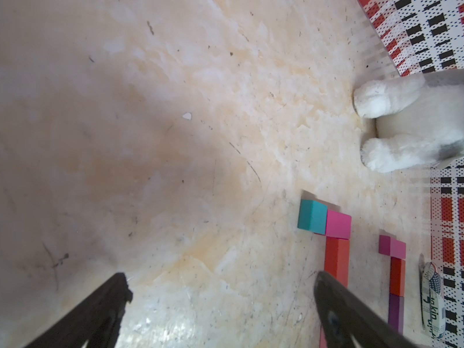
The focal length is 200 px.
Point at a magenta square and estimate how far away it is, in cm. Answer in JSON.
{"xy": [339, 221], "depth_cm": 23.2}
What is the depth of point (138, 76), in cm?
12.4
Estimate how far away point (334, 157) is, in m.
0.261
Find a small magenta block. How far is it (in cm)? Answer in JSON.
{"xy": [391, 247], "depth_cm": 32.8}
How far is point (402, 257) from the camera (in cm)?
35.8
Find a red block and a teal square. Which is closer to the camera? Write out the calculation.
Red block: at (337, 248), depth ≈ 22.9 cm
Teal square: at (312, 218), depth ≈ 20.1 cm
Depths: 20.1 < 22.9
Closer to the camera: teal square
